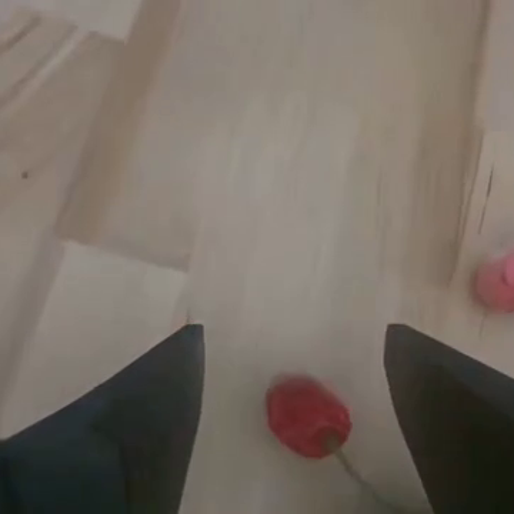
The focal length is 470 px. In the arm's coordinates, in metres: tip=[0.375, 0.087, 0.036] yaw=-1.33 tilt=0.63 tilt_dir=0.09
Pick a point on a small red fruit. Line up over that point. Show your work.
Small red fruit: at (310, 423)
Spot straight below the gripper: (274, 351)
Error right in the picture: about 0.009 m
Error up in the picture: about -0.022 m
Picture right, in the arm's axes = (cos(yaw), sin(yaw)) = (cos(-1.33), sin(-1.33)) = (0.238, -0.971)
Picture up, in the arm's axes = (-sin(yaw), cos(yaw)) = (0.971, 0.238)
Move = error right * picture right + error up * picture up = 0.009 * (0.238, -0.971) + (-0.022) * (0.971, 0.238) = (-0.019, -0.014) m
New position = tip + move = (0.375, 0.087) + (-0.019, -0.014) = (0.356, 0.073) m
Length of the move = sqrt((-0.019)^2 + (-0.014)^2) = 0.024 m
Lined up before moving (within 0.02 m)? 0.024 >= 0.02, so no
